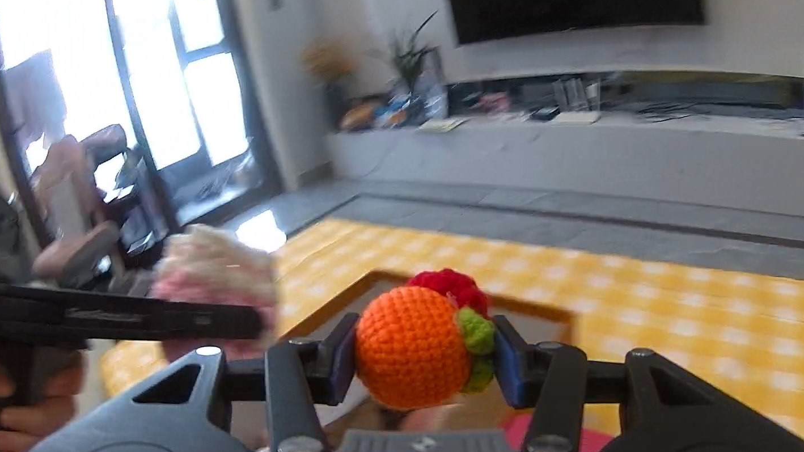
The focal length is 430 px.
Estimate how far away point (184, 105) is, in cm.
233.0
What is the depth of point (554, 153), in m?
1.703
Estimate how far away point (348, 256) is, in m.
0.714
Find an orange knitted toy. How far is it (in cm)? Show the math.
Pixel: (415, 344)
Endpoints: (355, 347), (491, 347)
Size in the image = 491 − 355 = 136 px
Actual size ≈ 3.5 cm
Distance = focal length × actual size ÷ size in the image = 430 × 3.5 ÷ 136 = 11.1 cm
